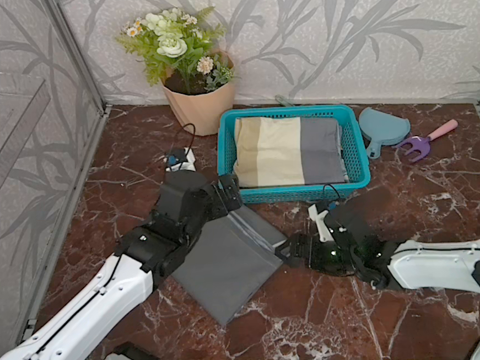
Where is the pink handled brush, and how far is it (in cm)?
(451, 124), 116.7 cm
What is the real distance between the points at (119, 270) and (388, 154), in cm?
79.3
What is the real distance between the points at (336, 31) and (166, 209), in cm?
71.5
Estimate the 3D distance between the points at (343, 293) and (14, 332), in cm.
70.9
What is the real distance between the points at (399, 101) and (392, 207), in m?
0.391
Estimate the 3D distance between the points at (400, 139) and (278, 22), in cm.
46.9
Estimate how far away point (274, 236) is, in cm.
93.2
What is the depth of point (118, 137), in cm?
115.6
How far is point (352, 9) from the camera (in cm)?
104.4
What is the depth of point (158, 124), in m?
1.192
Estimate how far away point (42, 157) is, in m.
0.995
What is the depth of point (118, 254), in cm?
55.5
